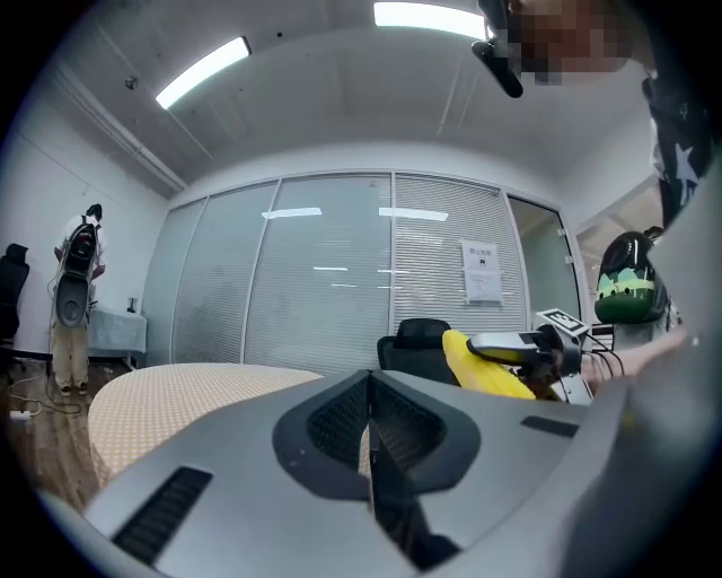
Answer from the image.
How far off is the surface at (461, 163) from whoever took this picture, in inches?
53.9 in

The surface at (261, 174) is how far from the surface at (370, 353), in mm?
2075 mm

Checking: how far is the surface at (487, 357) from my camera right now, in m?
0.150 m

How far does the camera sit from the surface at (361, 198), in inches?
52.7 in

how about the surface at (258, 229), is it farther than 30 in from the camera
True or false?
true

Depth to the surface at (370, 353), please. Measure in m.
1.080 m

